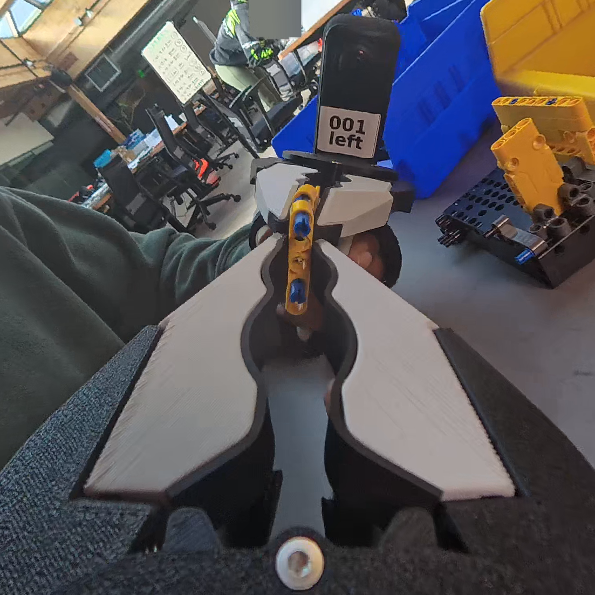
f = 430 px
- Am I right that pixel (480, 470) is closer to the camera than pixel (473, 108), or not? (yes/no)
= yes
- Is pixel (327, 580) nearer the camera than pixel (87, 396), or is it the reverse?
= pixel (327, 580)
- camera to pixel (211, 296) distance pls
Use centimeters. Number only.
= 10.5
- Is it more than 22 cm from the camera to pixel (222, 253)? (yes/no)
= yes
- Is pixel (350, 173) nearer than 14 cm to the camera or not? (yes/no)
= no
